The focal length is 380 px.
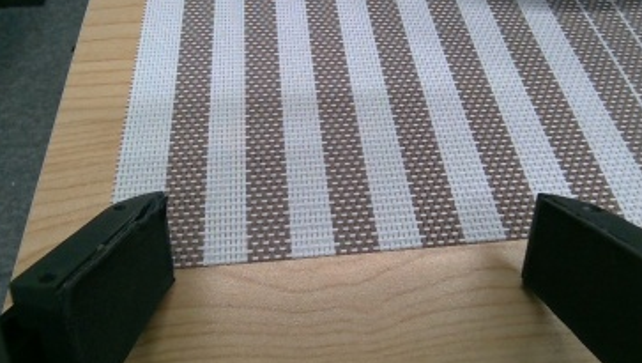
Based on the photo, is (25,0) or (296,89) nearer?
(296,89)

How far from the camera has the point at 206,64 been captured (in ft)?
0.425

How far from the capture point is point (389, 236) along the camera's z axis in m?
0.102

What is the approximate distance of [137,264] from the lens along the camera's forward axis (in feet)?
0.232

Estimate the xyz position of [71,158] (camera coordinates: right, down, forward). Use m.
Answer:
(-0.074, -0.007, 0.111)

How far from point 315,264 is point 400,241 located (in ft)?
0.076

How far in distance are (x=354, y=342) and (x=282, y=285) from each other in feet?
0.072

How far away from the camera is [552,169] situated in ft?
0.370

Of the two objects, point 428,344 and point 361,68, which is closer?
point 428,344

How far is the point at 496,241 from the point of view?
10.2 cm

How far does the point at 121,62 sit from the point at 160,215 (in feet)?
0.257

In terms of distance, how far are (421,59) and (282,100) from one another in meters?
0.050

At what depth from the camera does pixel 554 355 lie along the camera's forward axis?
0.291 feet

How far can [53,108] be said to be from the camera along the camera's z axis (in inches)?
36.25

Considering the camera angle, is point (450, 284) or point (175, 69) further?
point (175, 69)

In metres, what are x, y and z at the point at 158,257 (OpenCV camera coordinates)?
(-0.034, 0.016, 0.078)

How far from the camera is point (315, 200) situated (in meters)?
0.106

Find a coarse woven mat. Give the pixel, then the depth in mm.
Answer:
(363,108), 122 mm
